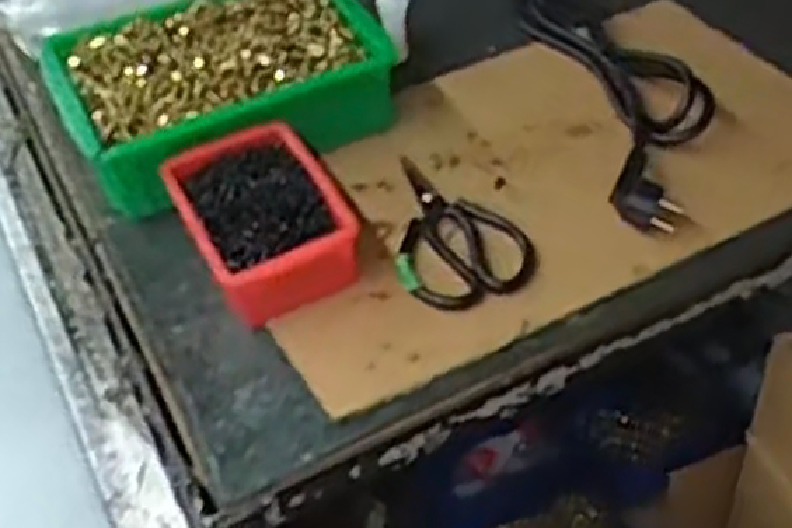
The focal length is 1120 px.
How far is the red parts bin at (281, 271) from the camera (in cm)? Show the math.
Opposite edges: (227, 136), (311, 303)
Physical size ≈ 13.2 cm
Size in pixels = sqrt((311 - 227)^2 + (303 - 136)^2) = 187 px
Depth = focal length * physical size / size in pixels = 1120 * 13.2 / 187 = 79.1 cm
